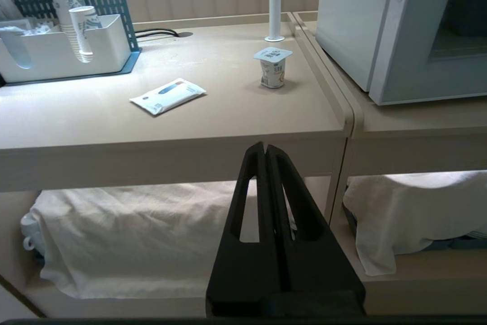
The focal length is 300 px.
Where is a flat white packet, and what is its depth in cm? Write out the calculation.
Position in the image: (167, 95)
Edge pixels: (141, 108), (196, 84)
Apparent size = √((196 − 141)² + (108 − 84)²) = 60 px
True size ≈ 12.3 cm
Depth = focal length × true size ÷ apparent size = 300 × 12.3 ÷ 60 = 61.5 cm
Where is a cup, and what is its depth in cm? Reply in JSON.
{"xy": [272, 67], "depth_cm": 56.4}
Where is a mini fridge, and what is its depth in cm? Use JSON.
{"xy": [419, 45], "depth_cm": 43.3}
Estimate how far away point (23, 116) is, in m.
0.57
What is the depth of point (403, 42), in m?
0.43
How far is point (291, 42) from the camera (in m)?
0.81
